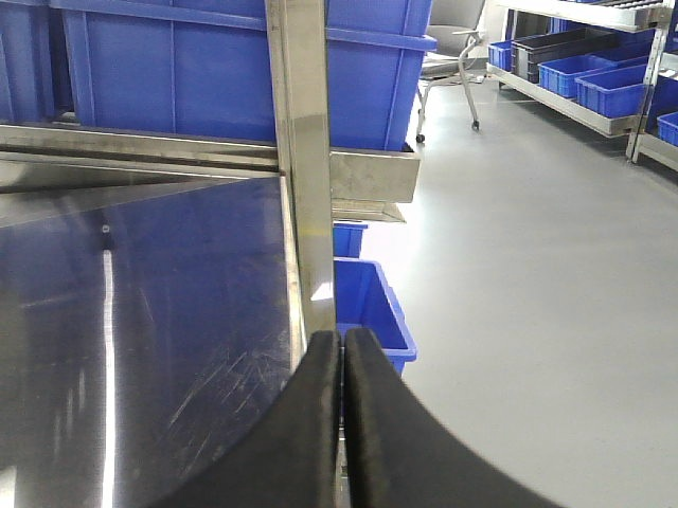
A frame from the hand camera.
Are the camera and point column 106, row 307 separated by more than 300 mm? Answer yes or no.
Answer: yes
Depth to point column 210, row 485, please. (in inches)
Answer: approximately 2.5 in
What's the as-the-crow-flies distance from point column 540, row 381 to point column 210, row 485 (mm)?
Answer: approximately 1457 mm
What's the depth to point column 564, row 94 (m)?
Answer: approximately 3.335 m
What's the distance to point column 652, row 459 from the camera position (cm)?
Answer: approximately 116.1 cm
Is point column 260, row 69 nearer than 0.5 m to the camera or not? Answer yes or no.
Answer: no
